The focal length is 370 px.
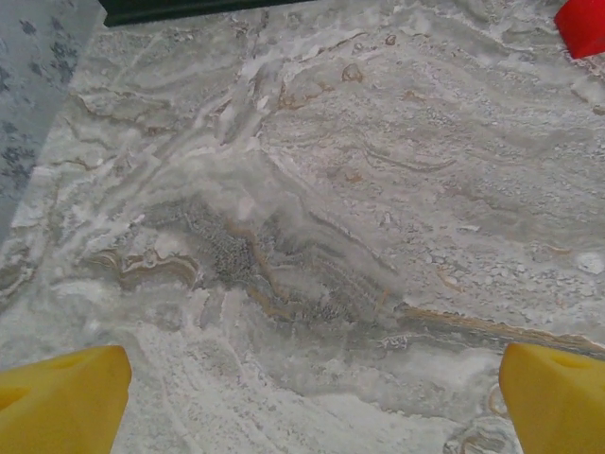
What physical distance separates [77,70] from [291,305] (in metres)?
0.277

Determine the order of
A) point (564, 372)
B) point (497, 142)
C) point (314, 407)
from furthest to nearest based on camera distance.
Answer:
point (497, 142)
point (314, 407)
point (564, 372)

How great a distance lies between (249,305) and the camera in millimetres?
201

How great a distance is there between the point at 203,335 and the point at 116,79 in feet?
0.721

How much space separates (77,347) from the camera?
218 mm

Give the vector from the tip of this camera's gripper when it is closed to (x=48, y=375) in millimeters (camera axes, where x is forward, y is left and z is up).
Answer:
(-19, 53, 5)

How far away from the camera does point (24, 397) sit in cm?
6.6

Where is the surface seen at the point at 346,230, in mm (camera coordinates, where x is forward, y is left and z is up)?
(203, -21, -1)

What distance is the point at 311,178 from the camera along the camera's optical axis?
21.9 centimetres

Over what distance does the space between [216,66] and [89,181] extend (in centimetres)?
12.3

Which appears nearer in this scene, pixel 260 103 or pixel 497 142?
pixel 497 142

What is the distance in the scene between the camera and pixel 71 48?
0.323 metres

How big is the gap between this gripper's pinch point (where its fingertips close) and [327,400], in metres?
0.096

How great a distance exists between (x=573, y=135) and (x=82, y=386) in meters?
0.232

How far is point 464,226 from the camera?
0.188 metres

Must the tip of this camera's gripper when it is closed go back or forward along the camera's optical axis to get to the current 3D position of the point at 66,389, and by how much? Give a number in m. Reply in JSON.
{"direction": "back", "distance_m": 0.021}

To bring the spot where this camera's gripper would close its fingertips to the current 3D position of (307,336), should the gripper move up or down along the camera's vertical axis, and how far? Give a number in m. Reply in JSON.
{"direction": "down", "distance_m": 0.020}

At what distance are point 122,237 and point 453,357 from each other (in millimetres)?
205

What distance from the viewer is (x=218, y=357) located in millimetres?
196

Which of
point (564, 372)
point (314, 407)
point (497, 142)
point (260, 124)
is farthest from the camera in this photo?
point (260, 124)

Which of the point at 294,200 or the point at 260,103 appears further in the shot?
the point at 260,103

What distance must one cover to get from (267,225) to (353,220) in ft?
0.161

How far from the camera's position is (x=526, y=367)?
0.082m

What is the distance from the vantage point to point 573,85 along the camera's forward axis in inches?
7.87

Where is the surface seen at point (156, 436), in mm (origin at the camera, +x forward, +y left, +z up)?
(189, 78, -107)

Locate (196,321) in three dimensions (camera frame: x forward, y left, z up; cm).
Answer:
(20.6, 6.2, -5.2)
